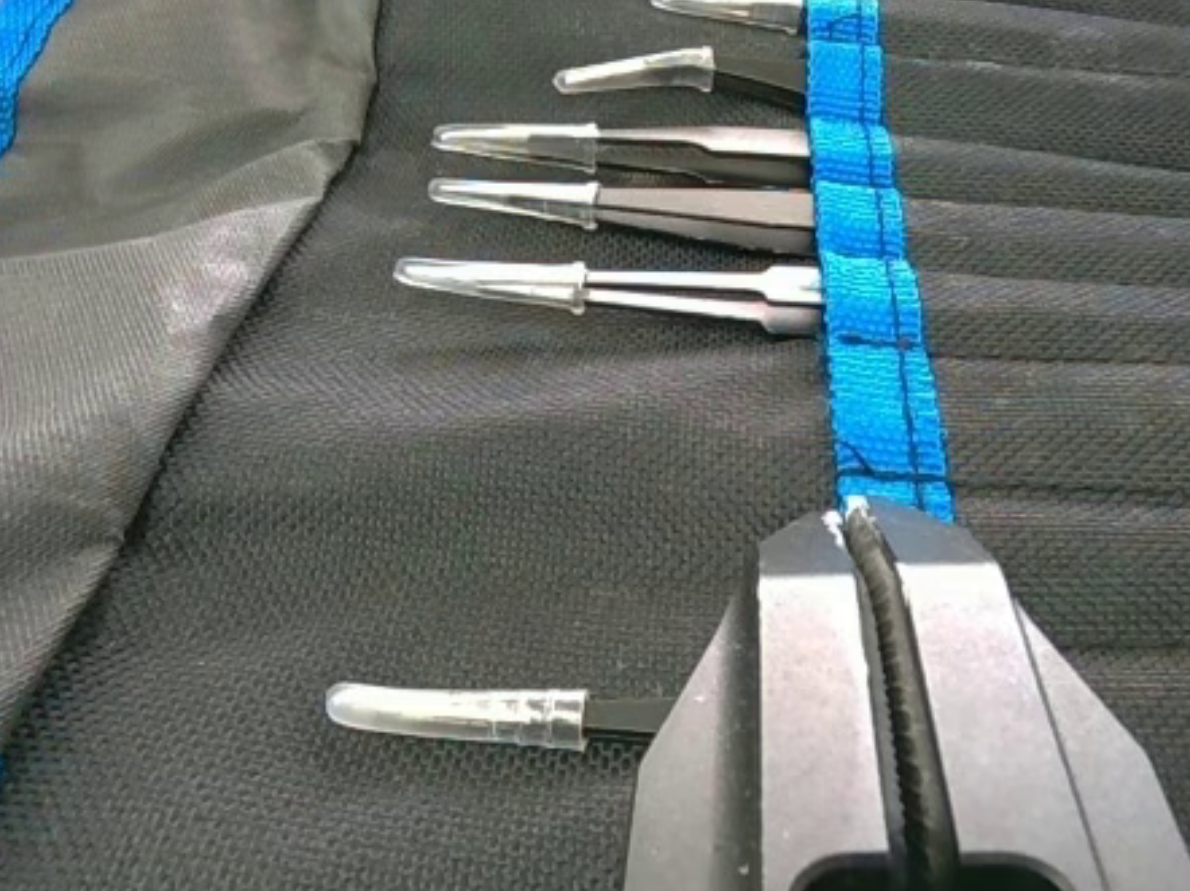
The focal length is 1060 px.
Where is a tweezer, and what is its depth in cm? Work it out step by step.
Position in the image: (760, 157)
Edge pixels: (450, 151), (808, 157)
Apparent size = sqrt((808 - 450)^2 + (157 - 151)^2) = 358 px
Physical size: about 5.7 cm
Distance from the camera = focal length * physical size / apparent size = 1060 * 5.7 / 358 = 16.9 cm
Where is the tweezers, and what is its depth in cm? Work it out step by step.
Position in the image: (779, 300)
Edge pixels: (461, 294), (821, 302)
Apparent size = sqrt((821 - 461)^2 + (302 - 294)^2) = 360 px
Physical size: about 5.1 cm
Distance from the camera = focal length * physical size / apparent size = 1060 * 5.1 / 360 = 15.0 cm
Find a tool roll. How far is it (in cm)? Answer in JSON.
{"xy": [211, 472], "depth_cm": 12.5}
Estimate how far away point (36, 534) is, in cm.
11.5
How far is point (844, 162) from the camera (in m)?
0.164
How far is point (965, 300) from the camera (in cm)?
14.5
